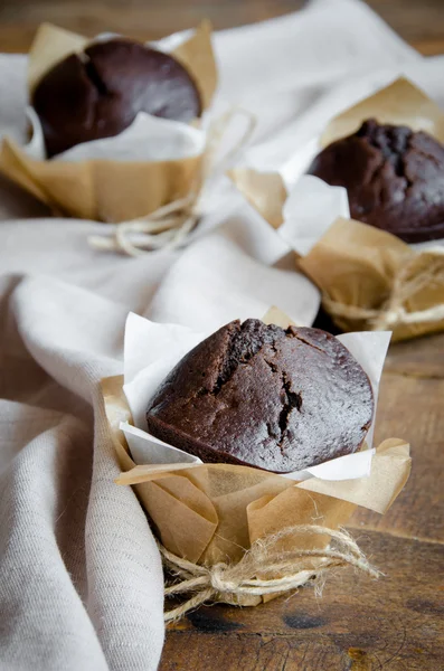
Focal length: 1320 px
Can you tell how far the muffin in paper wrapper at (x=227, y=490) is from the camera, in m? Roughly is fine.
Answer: 0.41 metres.
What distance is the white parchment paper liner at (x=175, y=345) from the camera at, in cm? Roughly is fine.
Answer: 46 centimetres.
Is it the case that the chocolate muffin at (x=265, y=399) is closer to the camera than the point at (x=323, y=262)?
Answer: Yes.
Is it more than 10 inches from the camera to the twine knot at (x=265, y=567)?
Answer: Yes.
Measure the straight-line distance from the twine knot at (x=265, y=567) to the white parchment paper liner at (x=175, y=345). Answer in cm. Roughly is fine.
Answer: 9 centimetres.
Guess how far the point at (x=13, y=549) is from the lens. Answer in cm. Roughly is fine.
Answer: 41 centimetres.
